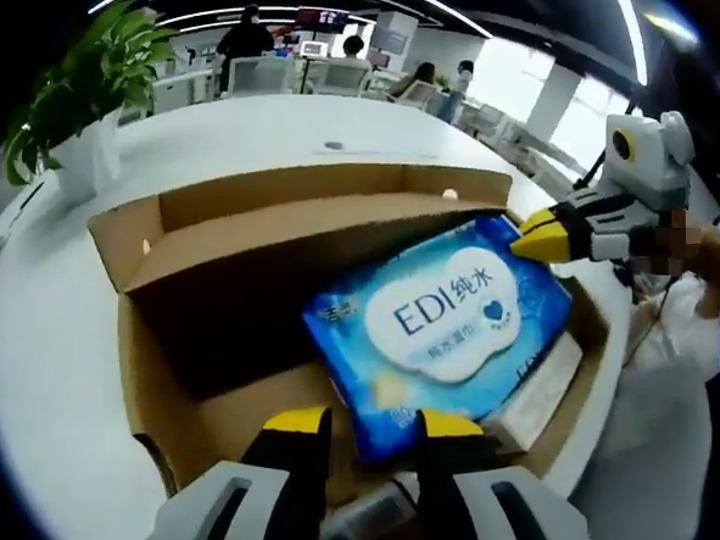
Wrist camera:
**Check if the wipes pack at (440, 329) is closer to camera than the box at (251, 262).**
No

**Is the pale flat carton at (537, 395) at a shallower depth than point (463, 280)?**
Yes

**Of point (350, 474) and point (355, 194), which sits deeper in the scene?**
Point (355, 194) sits farther back.

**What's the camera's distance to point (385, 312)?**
Estimated at 14.6 centimeters.

